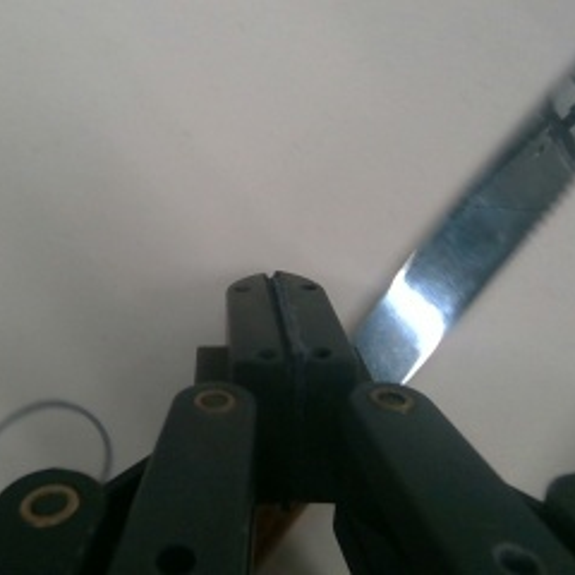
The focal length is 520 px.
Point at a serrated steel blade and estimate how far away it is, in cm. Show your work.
Pixel: (506, 204)
Endpoints: (485, 168), (544, 217)
Apparent size = sqrt((544 - 485)^2 + (217 - 168)^2) = 77 px
Real size: about 1.6 cm
Distance = focal length * real size / apparent size = 520 * 1.6 / 77 = 10.8 cm
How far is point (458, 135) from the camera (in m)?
0.110
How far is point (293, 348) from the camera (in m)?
0.079
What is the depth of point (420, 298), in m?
0.109
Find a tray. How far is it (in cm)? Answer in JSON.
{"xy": [13, 144], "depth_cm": 12.3}
